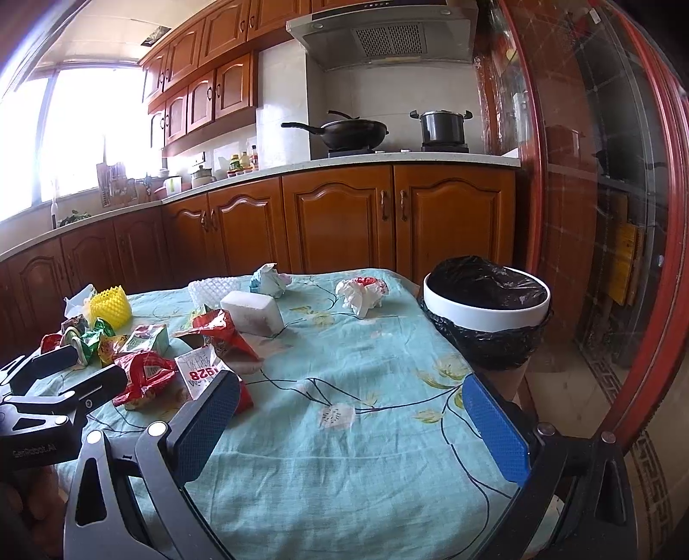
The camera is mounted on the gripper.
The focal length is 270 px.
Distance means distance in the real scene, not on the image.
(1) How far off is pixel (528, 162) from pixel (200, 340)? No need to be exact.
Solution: Approximately 110cm.
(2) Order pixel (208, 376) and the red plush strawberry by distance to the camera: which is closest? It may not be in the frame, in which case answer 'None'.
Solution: None
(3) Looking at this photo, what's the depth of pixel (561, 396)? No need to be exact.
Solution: Approximately 46cm.
